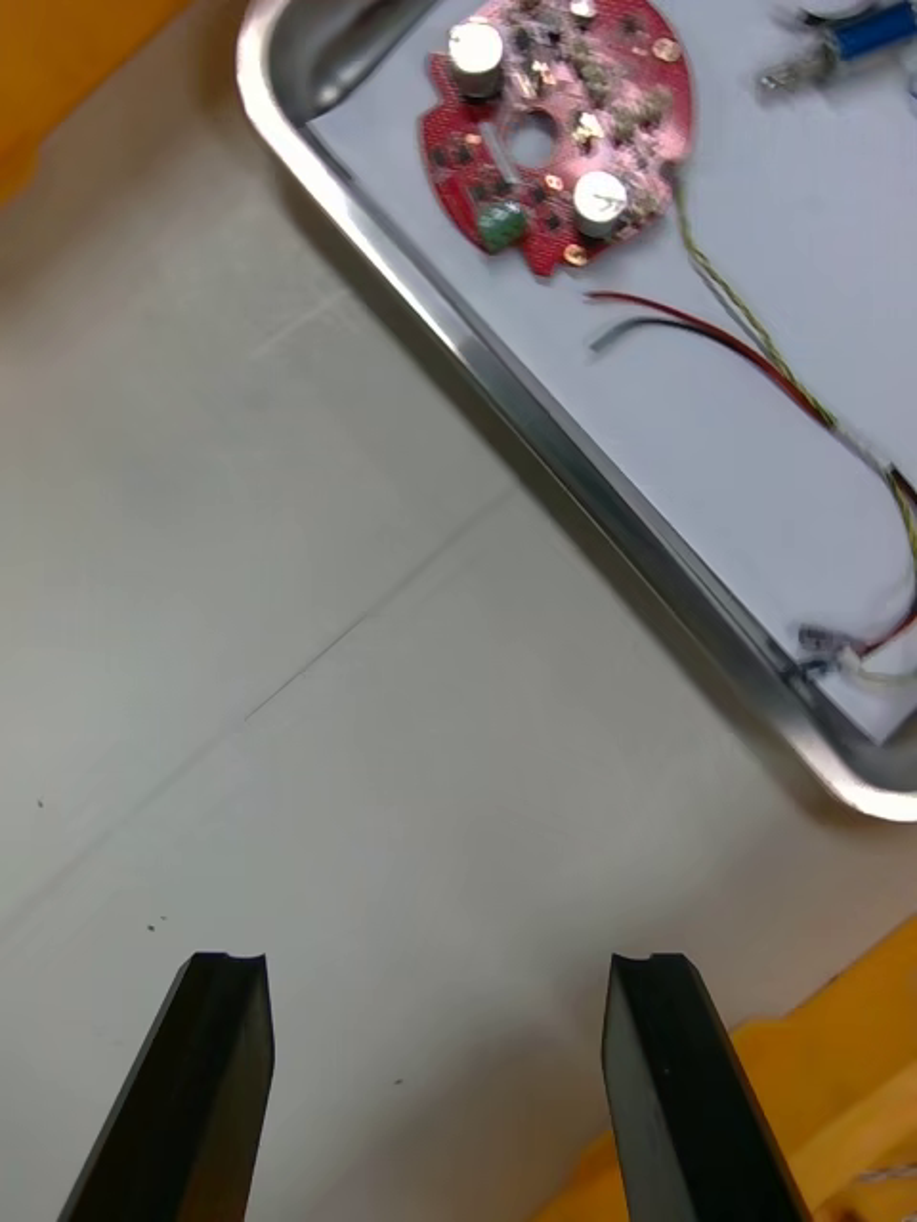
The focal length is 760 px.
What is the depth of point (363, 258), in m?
0.261
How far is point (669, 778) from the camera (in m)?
0.275
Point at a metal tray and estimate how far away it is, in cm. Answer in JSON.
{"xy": [285, 65], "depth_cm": 25.6}
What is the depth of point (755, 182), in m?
0.263
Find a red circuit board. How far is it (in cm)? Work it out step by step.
Location: (639, 58)
Opposite edges: (421, 138), (690, 138)
Size in the image = 690 - 421 = 269 px
Physical size ≈ 9.3 cm
Depth = focal length × physical size / size in the image = 760 × 9.3 / 269 = 26.3 cm
